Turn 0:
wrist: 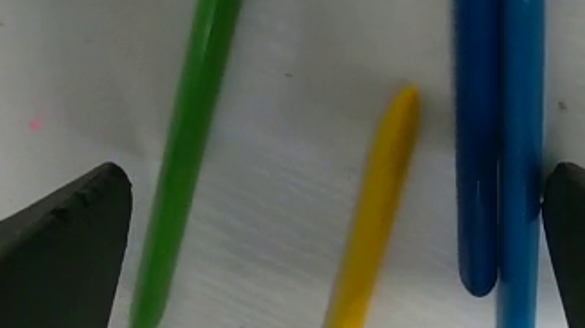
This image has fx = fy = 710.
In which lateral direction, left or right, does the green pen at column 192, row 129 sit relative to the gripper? left
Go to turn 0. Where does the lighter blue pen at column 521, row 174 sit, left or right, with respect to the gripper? right
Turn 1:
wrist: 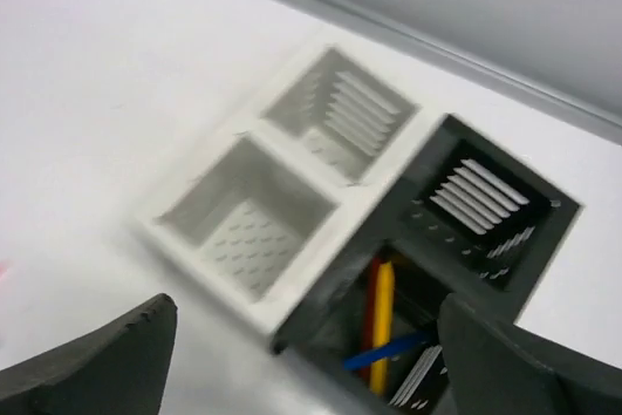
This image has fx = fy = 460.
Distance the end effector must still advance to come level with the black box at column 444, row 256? roughly 8.8cm
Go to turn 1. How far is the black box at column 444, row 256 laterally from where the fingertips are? right by 8.0cm
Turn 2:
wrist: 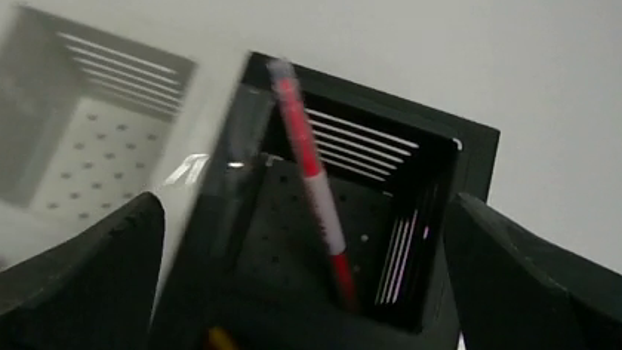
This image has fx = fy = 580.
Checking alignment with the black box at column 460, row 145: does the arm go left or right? right
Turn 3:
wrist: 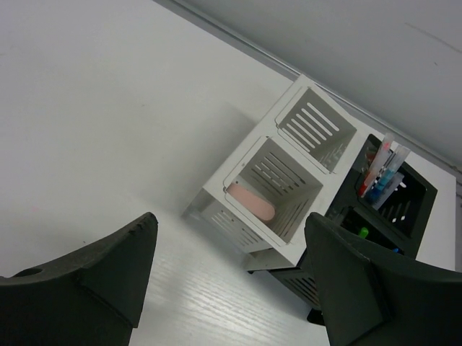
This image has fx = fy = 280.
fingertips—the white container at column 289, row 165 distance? roughly 15.7cm
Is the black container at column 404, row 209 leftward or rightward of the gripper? right
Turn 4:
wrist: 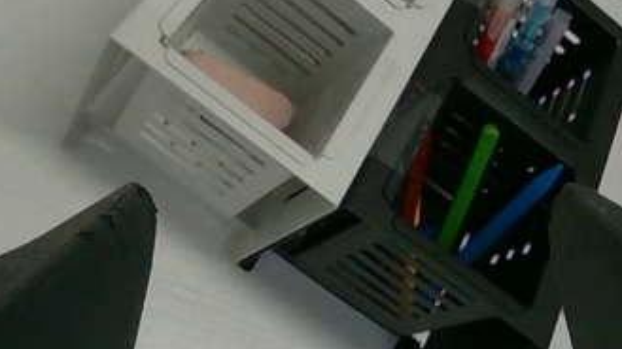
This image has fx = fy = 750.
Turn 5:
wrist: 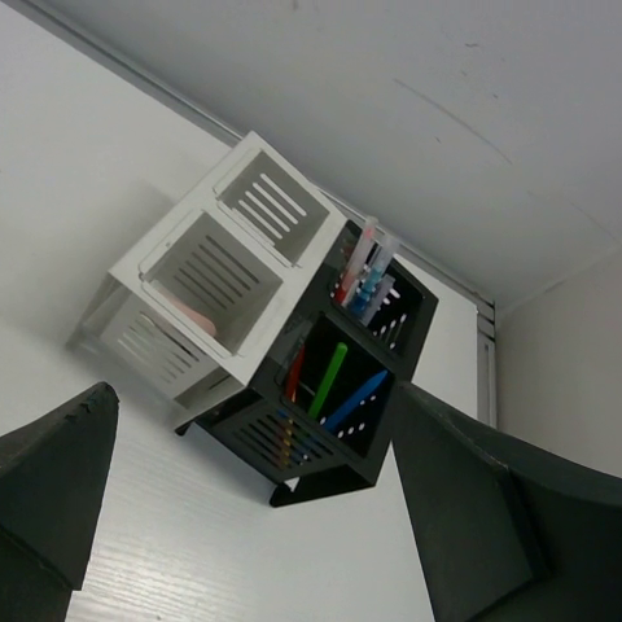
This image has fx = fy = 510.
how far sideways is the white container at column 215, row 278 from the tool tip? left by 3.0cm
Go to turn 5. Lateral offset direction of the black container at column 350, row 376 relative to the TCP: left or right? right
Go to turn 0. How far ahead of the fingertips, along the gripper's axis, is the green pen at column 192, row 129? roughly 1.0cm
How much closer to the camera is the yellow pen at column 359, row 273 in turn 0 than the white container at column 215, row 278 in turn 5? 22.7cm
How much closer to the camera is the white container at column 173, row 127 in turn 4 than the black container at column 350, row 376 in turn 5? 7.6cm
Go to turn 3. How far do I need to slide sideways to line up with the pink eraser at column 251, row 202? right by 2.2cm
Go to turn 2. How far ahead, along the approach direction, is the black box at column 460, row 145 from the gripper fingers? roughly 6.3cm
